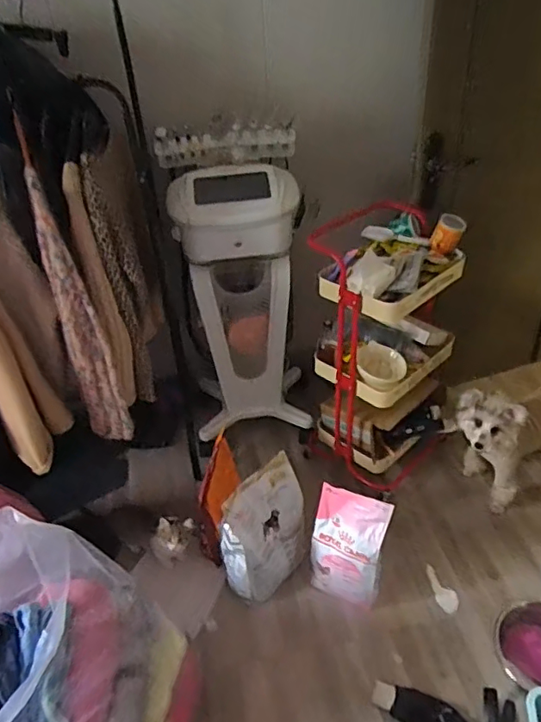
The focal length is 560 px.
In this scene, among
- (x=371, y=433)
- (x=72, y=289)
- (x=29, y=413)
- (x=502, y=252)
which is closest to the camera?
(x=72, y=289)

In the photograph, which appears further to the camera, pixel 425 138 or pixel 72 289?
pixel 425 138

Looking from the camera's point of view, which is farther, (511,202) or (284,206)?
(511,202)

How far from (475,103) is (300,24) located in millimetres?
581

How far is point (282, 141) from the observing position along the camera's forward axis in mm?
1829

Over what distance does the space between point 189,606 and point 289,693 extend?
0.417 m

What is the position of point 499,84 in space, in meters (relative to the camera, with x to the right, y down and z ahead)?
(0.695, -0.839, 1.705)

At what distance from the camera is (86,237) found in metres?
1.372

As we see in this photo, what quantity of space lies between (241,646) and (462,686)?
575 millimetres

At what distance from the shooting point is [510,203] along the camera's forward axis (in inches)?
77.54

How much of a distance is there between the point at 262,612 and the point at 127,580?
0.600 metres

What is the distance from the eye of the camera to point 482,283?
208.7 cm

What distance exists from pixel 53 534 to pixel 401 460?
1.207 m

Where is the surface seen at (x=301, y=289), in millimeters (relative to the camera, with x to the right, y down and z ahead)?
(118, -268, 2116)

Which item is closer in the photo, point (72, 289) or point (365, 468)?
point (72, 289)

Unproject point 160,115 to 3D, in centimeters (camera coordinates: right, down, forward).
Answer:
(-33.9, -75.8, 173.1)

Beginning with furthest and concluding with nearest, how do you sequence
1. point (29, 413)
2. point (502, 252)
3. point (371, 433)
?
point (502, 252) → point (371, 433) → point (29, 413)

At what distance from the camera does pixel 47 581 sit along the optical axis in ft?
3.608

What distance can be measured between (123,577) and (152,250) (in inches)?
37.64

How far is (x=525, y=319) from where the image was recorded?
7.267 feet

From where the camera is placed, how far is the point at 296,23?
168.3cm

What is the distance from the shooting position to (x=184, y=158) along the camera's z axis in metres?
1.827

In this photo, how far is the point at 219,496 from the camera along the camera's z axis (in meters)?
1.591
